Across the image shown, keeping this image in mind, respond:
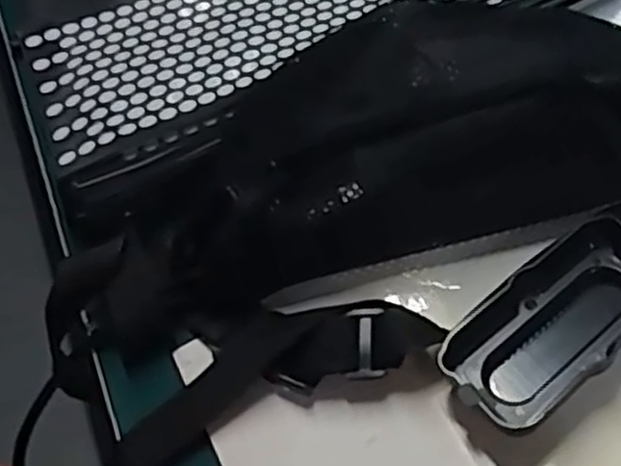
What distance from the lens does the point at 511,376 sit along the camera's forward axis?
0.324m

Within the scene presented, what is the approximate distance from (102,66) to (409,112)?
0.720 feet

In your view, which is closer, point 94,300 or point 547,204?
point 547,204

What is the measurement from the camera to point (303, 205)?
13.63 inches

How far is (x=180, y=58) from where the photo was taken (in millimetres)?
444

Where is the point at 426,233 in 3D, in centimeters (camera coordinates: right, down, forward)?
(5.9, 0.0, 35.4)

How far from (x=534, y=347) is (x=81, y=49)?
0.328m

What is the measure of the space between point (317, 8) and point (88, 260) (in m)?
0.206

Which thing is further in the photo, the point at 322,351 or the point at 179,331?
the point at 179,331

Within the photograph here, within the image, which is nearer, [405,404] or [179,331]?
[405,404]

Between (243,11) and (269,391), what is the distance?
24.5cm

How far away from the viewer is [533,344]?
1.078 ft

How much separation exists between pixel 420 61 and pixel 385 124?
1.62 inches

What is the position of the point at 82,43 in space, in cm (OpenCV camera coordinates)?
(-14.2, -12.1, 46.6)

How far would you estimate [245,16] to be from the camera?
455mm

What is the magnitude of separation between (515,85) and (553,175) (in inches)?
2.03

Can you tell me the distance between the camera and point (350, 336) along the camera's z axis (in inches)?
13.08

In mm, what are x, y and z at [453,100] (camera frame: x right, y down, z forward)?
(68, -62, 324)

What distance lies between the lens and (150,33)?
0.463 metres

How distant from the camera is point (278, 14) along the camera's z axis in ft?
1.481

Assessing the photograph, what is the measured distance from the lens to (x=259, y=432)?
337 millimetres
